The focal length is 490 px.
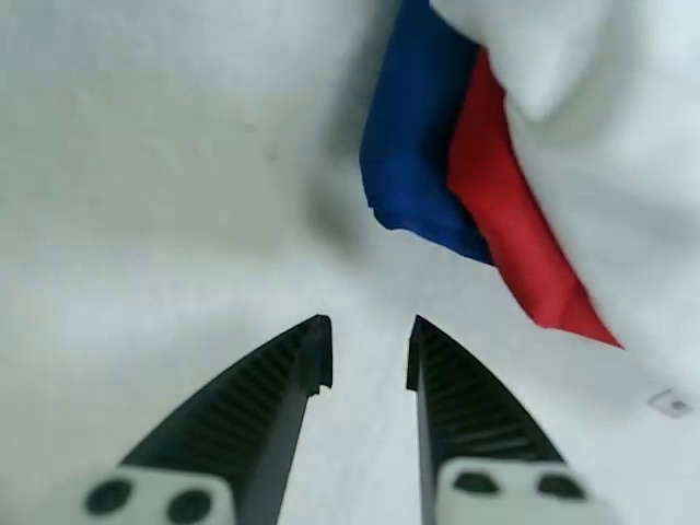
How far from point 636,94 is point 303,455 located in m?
0.14

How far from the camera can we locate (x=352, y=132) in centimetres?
13.7

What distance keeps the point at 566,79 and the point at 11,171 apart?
0.444 ft

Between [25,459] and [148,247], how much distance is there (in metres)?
0.08

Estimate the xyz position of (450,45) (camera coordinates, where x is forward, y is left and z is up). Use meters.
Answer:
(0.113, -0.020, 0.049)

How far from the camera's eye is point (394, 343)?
154 millimetres

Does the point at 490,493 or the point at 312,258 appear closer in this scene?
the point at 490,493

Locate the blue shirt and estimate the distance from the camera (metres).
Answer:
(422, 130), 0.114 metres

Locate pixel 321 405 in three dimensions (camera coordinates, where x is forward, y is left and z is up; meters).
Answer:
(0.157, 0.013, -0.045)

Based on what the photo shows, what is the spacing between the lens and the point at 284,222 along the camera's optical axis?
0.463 feet

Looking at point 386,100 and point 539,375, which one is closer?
point 386,100

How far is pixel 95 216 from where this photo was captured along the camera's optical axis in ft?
0.45

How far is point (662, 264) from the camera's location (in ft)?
0.29

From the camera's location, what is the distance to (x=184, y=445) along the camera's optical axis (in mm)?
85

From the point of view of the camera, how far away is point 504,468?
3.12 inches

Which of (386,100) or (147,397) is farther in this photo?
(147,397)

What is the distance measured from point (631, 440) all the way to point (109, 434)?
0.17m

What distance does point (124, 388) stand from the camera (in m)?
0.15
